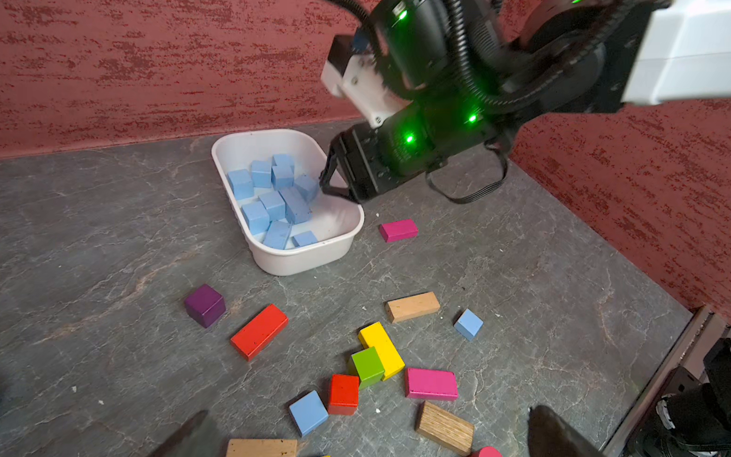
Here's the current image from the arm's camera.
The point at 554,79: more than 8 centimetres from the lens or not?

yes

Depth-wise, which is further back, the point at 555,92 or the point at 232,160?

the point at 232,160

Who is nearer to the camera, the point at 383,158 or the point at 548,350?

the point at 383,158

